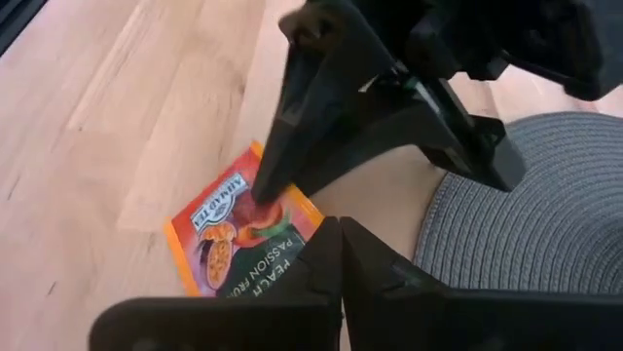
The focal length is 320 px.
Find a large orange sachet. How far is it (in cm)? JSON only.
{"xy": [237, 239], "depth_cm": 13.3}
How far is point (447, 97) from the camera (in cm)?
13.5
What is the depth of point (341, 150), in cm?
12.7
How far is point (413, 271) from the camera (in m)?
0.07
